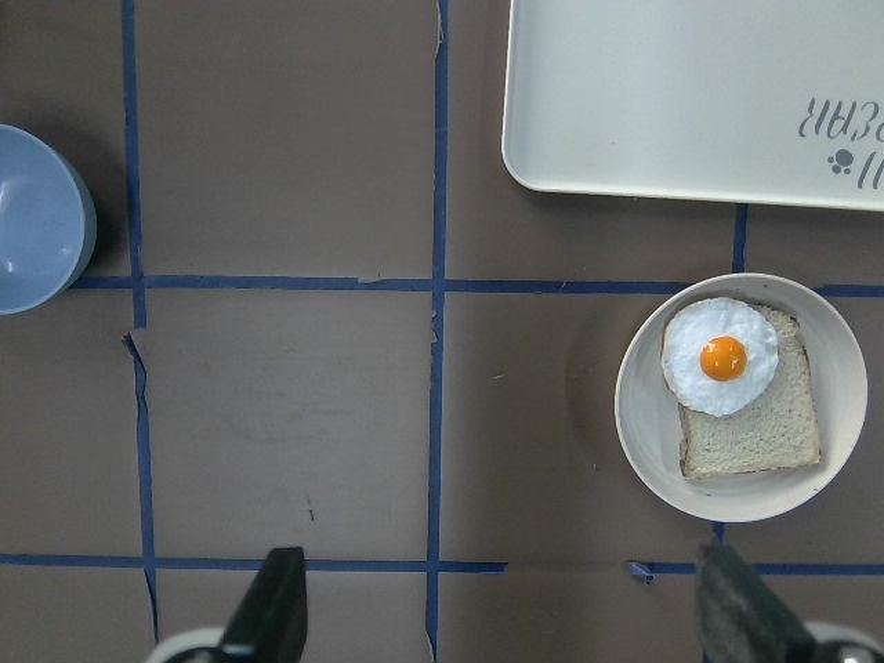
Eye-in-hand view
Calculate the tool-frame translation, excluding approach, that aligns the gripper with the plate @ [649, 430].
Go 15.1cm right and 6.2cm down.
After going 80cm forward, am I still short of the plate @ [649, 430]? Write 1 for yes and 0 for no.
0
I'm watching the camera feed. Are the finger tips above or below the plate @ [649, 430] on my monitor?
In the image, the finger tips are below the plate @ [649, 430].
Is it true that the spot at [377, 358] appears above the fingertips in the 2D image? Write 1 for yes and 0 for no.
1.
